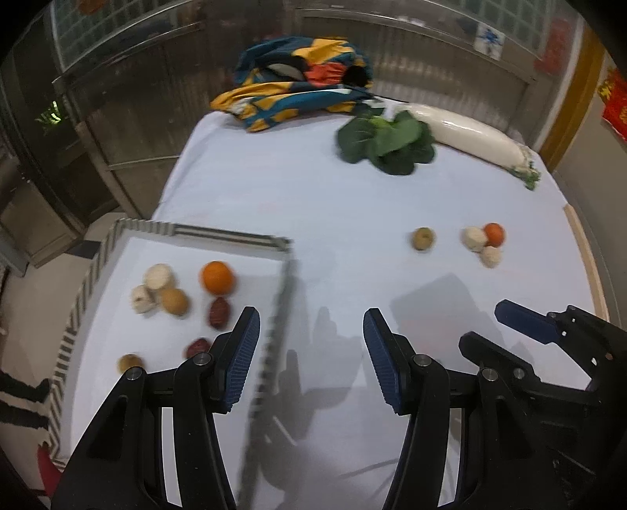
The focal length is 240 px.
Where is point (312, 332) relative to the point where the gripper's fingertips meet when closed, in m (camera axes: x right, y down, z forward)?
(0.003, 0.031, 0.071)

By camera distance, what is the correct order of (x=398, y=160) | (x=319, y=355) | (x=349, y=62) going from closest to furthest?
(x=319, y=355) → (x=398, y=160) → (x=349, y=62)

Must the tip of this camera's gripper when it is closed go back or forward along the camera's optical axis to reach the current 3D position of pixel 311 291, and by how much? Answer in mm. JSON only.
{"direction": "forward", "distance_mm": 91}

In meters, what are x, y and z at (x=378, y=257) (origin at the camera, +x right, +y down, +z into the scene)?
(0.070, 0.002, 0.241)

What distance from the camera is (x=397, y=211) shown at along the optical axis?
274 mm

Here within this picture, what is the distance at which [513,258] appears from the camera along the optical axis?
0.794 ft

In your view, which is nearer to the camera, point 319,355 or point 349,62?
point 319,355

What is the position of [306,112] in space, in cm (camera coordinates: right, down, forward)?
(-0.8, -27.5, 40.4)

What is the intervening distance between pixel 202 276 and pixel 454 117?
453 mm

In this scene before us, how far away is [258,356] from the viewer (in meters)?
0.19

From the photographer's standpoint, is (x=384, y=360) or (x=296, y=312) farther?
(x=296, y=312)

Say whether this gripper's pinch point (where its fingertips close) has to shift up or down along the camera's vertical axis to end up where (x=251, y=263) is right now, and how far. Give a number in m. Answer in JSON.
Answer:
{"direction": "up", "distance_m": 0.028}

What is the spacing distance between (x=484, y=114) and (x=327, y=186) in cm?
56.4

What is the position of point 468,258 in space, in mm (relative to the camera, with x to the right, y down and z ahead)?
(187, 3, 242)

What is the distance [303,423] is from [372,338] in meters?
0.12

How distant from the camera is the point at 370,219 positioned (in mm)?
268

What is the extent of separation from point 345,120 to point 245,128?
0.18 metres

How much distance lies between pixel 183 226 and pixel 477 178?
43.6cm

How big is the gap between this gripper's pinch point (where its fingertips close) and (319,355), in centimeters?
7.8

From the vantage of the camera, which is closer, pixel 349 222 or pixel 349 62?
pixel 349 222

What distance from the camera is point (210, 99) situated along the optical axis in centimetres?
52.1

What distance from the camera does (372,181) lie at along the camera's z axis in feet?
0.99

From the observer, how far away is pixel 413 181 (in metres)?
0.30

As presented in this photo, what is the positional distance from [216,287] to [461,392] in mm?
195

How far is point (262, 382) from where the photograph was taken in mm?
177

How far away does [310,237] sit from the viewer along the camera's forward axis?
0.25 m

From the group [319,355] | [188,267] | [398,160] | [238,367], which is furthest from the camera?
[398,160]
